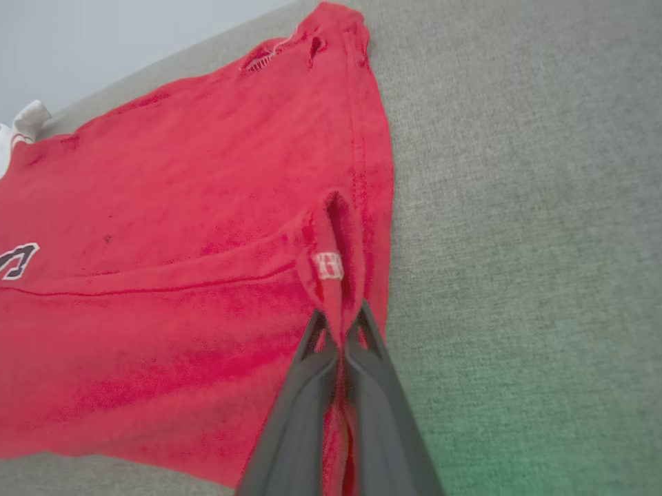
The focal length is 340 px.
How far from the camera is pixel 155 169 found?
19.9 centimetres

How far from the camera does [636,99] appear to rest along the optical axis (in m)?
0.138

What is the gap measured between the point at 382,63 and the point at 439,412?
0.594ft

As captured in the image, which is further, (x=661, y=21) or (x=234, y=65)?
(x=234, y=65)

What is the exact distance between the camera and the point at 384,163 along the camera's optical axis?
15.4 cm

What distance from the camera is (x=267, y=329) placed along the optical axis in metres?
0.135

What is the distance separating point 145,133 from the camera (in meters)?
0.217

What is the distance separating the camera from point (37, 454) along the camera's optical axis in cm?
16.7

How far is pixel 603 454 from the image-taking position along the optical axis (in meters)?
0.099

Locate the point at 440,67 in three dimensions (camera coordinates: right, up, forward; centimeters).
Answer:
(5.8, 9.6, 17.9)

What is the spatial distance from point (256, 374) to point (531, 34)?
210 millimetres

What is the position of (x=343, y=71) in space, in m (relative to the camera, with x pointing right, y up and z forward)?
(0.006, 0.091, 0.175)

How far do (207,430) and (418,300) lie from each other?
98mm

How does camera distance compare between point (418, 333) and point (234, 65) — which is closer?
point (418, 333)

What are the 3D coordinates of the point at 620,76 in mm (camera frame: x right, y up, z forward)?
(127, 76, 145)

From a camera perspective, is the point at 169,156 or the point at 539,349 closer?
the point at 539,349

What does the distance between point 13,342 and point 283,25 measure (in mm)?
262

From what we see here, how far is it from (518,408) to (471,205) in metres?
0.077

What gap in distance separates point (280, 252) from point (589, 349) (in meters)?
0.115

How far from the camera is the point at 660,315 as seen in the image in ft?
0.350

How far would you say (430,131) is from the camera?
0.163 metres
